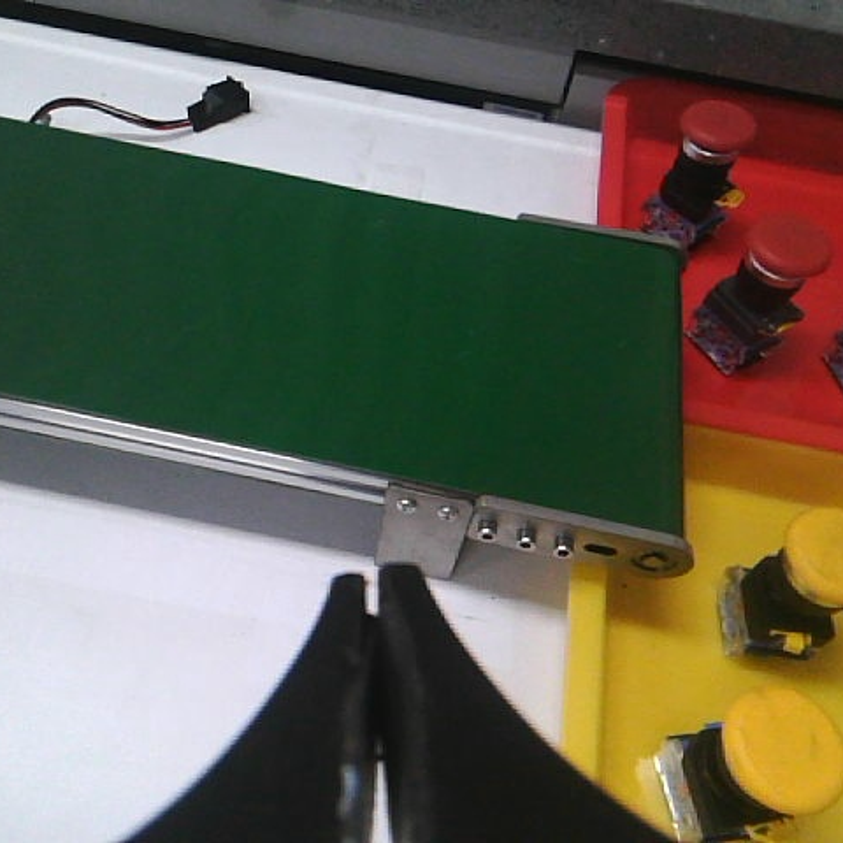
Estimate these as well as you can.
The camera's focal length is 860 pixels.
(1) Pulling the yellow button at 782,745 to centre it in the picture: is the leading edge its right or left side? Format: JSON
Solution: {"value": "left"}
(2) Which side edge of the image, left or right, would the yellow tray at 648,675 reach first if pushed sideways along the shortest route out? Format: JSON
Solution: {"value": "right"}
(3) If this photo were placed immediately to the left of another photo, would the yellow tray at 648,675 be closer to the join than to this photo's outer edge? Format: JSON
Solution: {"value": "yes"}
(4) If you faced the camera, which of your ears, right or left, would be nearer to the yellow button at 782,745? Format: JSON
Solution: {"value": "left"}
